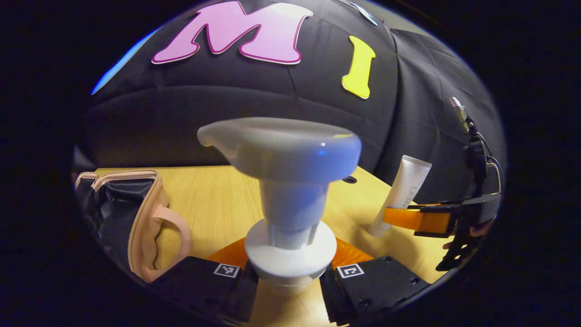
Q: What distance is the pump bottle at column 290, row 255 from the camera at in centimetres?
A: approximately 6.8 cm
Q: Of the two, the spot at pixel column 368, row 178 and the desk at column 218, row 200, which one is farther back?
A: the spot at pixel column 368, row 178
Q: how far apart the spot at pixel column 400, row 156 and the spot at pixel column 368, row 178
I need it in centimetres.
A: approximately 35.4 cm
